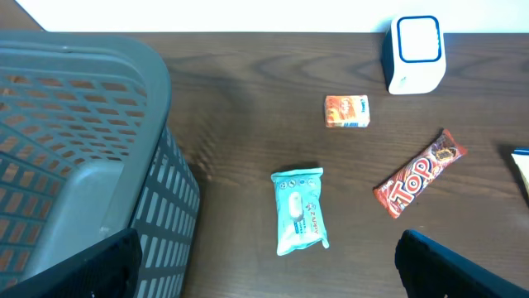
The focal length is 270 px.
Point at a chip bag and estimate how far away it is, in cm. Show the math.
Pixel: (302, 231)
Edge pixels: (296, 169), (302, 249)
Span in pixels = √((302 - 296)² + (249 - 169)²) = 80 px
Actual span ≈ 12.1 cm
Distance = focal length × actual span / span in pixels = 270 × 12.1 / 80 = 40.8 cm
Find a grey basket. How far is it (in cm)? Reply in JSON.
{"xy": [96, 177], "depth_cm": 46.9}
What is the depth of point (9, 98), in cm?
31.6
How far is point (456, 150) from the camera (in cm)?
44.5
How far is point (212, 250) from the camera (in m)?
0.421
